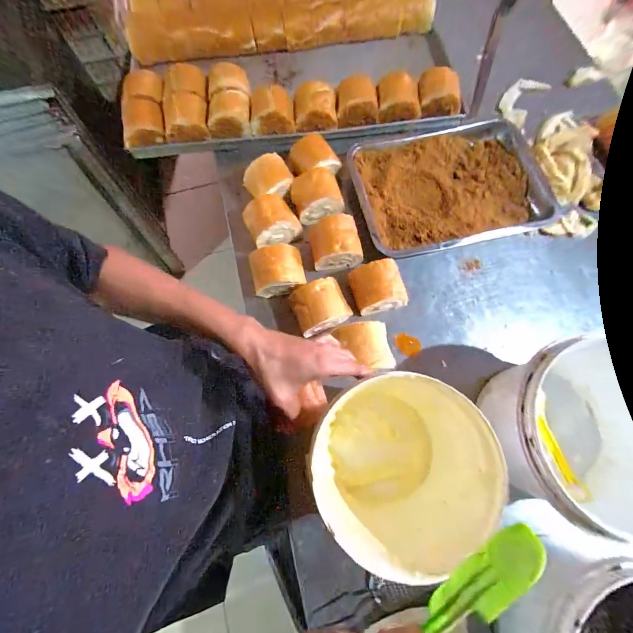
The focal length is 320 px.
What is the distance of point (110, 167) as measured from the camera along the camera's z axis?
1015mm

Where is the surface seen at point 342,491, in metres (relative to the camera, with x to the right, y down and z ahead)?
(0.039, 0.259, 0.473)

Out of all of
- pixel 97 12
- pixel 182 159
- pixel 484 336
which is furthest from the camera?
pixel 182 159

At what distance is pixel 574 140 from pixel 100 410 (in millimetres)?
921

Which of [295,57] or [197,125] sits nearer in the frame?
[197,125]

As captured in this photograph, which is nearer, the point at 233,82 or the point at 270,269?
the point at 270,269

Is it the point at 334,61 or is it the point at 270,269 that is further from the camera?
the point at 334,61

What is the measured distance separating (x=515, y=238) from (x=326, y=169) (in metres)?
0.383

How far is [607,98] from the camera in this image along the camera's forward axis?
662 mm

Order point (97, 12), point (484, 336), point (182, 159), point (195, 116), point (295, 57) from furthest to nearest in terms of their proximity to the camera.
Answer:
point (182, 159) → point (97, 12) → point (295, 57) → point (195, 116) → point (484, 336)

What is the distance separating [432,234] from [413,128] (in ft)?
0.911

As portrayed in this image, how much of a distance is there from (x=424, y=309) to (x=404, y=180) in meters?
0.260

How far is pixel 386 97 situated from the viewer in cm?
64.1

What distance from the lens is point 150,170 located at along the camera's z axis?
103.7 centimetres

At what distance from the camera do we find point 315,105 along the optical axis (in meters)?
0.630

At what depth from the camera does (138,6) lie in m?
0.757

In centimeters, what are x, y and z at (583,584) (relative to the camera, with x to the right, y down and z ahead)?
(27.2, 27.3, 32.6)

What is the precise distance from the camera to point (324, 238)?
537 millimetres

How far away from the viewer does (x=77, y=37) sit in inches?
47.59

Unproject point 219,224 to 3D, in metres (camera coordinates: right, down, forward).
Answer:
(-0.488, -0.462, 1.614)

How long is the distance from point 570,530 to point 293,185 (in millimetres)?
695

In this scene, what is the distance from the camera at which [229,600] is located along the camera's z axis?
1197mm

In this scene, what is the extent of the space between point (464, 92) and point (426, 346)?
26.19 inches
